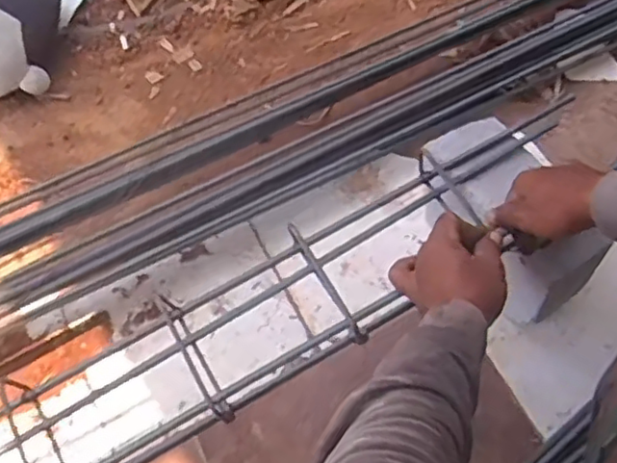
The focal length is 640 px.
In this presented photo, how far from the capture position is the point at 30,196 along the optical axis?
1.059 metres

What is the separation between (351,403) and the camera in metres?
0.463

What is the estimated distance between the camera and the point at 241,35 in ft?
3.920

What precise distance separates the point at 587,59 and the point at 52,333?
100.7cm

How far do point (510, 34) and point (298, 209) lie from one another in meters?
0.544

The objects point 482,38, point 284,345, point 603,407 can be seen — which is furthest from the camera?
point 482,38

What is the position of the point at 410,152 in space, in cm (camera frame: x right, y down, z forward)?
(16.9, -13.1, 102.7)

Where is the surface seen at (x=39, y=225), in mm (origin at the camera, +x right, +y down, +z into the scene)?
(-380, -11, 933)

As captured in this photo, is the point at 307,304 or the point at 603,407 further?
the point at 307,304

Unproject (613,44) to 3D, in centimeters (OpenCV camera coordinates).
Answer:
(56.8, -34.8, 112.8)

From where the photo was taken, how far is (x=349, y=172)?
1007mm

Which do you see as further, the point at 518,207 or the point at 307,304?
the point at 307,304

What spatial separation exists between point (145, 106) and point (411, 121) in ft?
1.552

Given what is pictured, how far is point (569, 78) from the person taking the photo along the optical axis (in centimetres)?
111.2

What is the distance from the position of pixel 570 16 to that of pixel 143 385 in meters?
0.995

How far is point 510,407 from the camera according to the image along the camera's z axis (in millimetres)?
860

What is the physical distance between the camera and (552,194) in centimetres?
60.8

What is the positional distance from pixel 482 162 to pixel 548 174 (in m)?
0.146

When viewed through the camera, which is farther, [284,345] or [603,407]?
[284,345]

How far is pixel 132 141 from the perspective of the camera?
1141mm

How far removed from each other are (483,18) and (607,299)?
1.851 ft

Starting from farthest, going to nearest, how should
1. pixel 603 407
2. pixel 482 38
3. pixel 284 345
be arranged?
pixel 482 38 → pixel 284 345 → pixel 603 407

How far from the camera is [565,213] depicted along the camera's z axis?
1.937 ft
